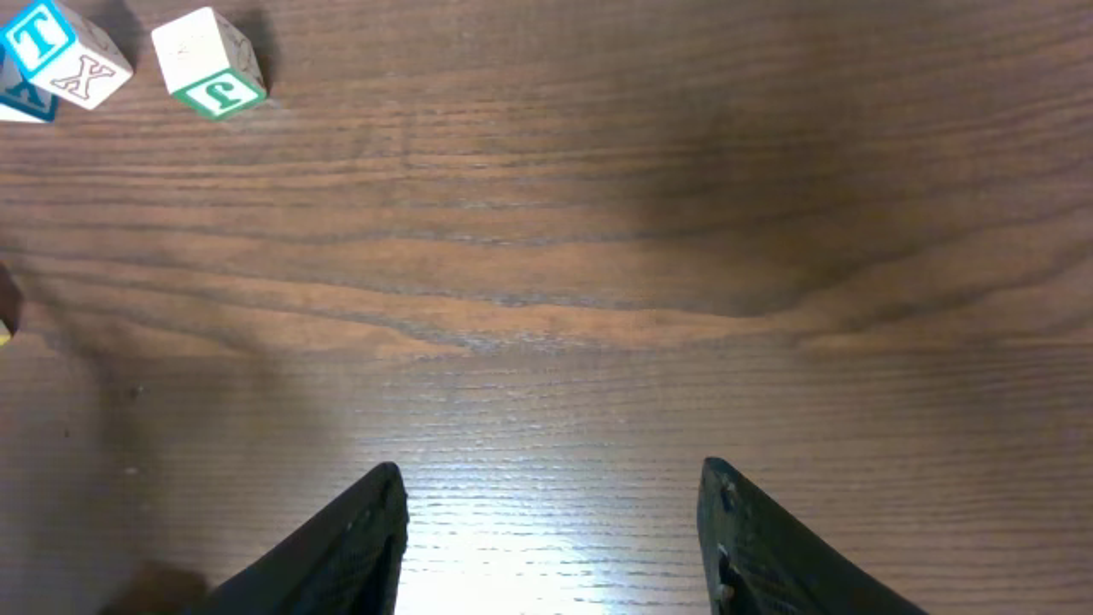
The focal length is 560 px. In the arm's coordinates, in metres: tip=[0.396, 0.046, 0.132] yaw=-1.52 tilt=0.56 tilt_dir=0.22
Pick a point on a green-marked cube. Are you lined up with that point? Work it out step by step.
Green-marked cube: at (202, 50)
Going straight down, the gripper lands at: (577, 427)
Gap right in the picture ≈ -0.157 m
Gap up in the picture ≈ 0.157 m
Picture right, in the arm's axes = (cos(yaw), sin(yaw)) = (cos(-1.52), sin(-1.52)) = (0.051, -0.999)
Picture up, in the arm's axes = (-sin(yaw), cos(yaw)) = (0.999, 0.051)
Move = gap right × picture right + gap up × picture up = -0.157 × (0.051, -0.999) + 0.157 × (0.999, 0.051) = (0.149, 0.165) m
New position = tip + move = (0.396, 0.046) + (0.149, 0.165) = (0.545, 0.211) m
Length of the move = √(0.149² + 0.165²) = 0.222 m
Lined up (within 0.02 m)? 0.222 ≥ 0.02, so no
